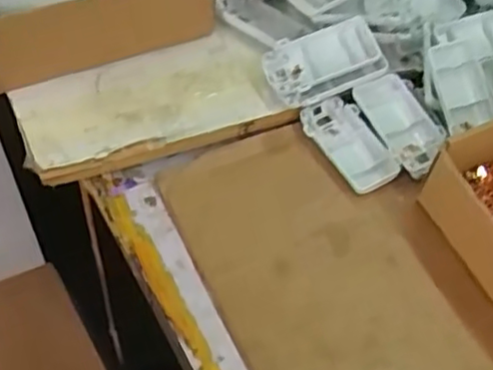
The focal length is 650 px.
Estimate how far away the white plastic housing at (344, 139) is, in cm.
54.6
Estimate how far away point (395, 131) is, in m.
0.535
